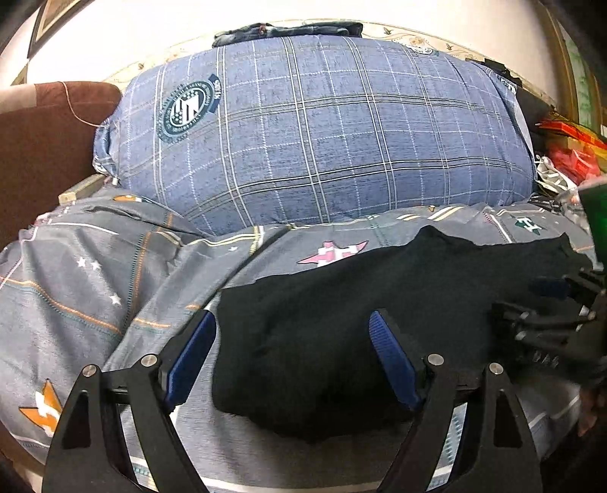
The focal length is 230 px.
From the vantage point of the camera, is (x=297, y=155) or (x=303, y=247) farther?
(x=297, y=155)

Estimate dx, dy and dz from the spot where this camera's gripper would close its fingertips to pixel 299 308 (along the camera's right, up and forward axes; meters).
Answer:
(0.006, -0.013, 0.054)

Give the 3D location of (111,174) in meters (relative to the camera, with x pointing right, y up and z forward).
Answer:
(-0.434, 0.180, 0.416)

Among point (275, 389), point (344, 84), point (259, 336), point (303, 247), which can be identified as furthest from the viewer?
point (344, 84)

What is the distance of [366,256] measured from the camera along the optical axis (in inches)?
9.35

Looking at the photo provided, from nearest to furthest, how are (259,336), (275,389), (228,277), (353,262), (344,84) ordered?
(275,389), (259,336), (353,262), (228,277), (344,84)

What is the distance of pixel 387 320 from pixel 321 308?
0.296 ft

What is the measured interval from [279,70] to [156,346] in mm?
515

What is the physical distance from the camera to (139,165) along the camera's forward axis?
0.402 meters

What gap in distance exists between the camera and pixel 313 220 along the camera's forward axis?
46.5 cm

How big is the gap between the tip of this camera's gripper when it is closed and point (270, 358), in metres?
0.048

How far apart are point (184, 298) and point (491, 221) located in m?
0.504

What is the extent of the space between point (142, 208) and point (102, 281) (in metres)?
0.187

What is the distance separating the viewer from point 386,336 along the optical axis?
9.0 centimetres

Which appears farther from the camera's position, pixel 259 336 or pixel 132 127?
pixel 132 127

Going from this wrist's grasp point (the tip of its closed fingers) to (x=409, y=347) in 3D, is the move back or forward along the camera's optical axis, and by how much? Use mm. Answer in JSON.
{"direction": "back", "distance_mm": 55}

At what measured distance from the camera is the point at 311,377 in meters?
0.134

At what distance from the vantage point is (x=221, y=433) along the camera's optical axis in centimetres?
12.1

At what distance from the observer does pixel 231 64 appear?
1.234 feet

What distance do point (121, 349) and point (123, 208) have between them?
10.63 inches

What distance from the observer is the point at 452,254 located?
0.235 metres

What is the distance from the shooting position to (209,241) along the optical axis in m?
0.416

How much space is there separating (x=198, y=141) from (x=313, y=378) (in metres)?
0.446

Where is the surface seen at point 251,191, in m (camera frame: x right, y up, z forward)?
(-0.077, 0.107, 0.426)

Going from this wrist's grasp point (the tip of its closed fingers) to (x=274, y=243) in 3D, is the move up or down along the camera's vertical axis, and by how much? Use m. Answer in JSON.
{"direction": "up", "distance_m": 0.043}

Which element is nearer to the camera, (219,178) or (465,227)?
(465,227)

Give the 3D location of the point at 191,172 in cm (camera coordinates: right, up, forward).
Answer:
(-19.8, 15.0, 41.2)
